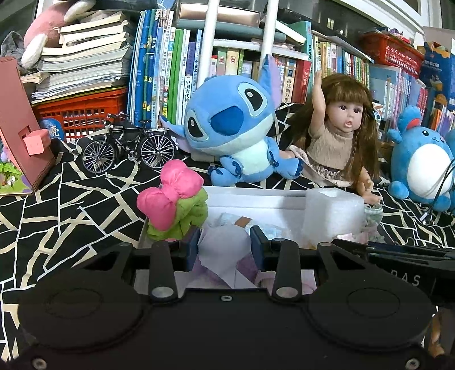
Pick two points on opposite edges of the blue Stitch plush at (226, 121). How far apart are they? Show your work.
Physical size ≈ 17.8 cm
Edges: (214, 76), (242, 181)
Apparent size = √((242 - 214)² + (181 - 76)²) = 109 px
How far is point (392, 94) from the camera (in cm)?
41.6
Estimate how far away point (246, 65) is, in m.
0.398
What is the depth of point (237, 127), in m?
0.297
